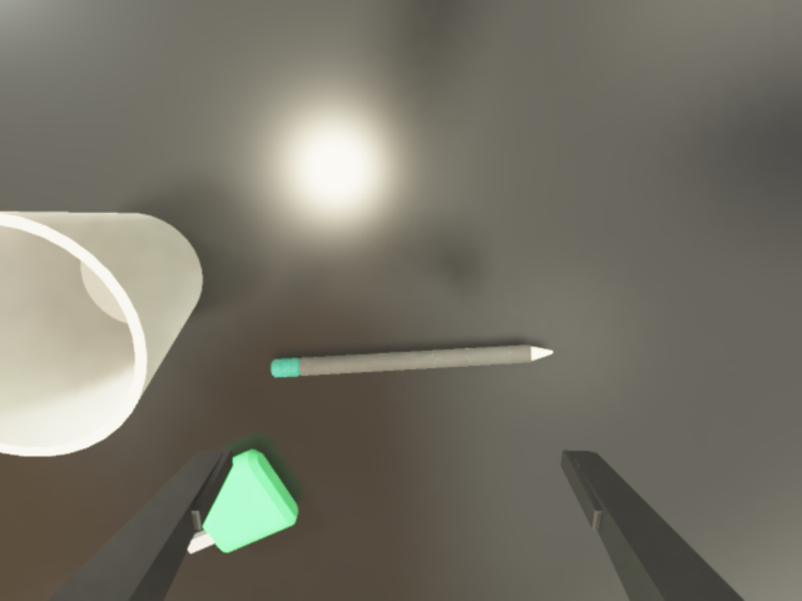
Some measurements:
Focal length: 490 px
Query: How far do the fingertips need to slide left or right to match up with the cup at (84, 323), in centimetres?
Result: left by 12.4 centimetres
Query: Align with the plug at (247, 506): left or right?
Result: left
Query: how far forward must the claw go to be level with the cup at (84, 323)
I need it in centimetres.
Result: roughly 6.5 centimetres
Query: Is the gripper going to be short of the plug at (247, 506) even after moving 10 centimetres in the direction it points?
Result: no
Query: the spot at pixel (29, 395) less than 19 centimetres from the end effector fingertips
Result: yes
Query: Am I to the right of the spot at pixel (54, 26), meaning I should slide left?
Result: yes
